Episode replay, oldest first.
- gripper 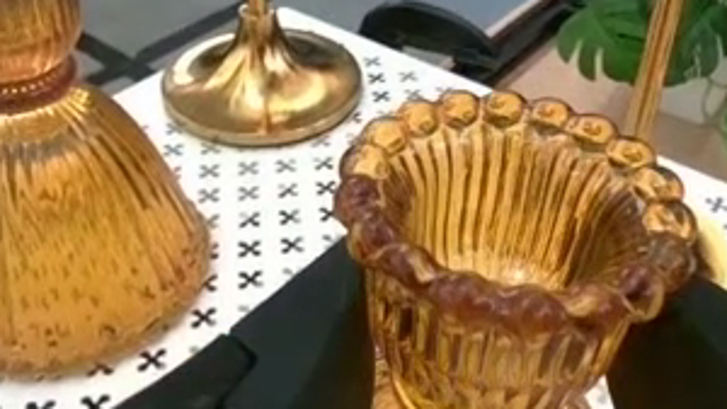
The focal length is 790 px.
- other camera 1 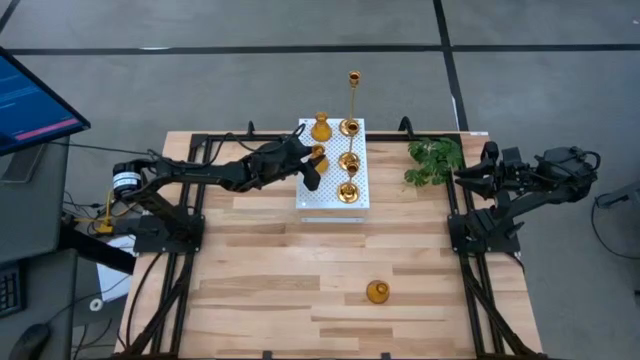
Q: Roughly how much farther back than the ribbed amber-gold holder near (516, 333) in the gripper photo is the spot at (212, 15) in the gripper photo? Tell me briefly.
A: 2311 millimeters more distance.
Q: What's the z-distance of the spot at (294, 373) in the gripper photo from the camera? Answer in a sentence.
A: It's 69 millimeters away.
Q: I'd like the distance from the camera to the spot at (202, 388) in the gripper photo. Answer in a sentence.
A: I'd say 67 millimeters.
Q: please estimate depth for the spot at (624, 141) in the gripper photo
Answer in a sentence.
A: It's 94 millimeters away.
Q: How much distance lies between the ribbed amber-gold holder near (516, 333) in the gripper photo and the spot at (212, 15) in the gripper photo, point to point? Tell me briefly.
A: About 2431 millimeters.
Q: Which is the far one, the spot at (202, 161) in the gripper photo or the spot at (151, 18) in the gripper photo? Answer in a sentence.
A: The spot at (151, 18) in the gripper photo is more distant.
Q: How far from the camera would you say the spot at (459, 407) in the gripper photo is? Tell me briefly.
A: 91 millimeters.
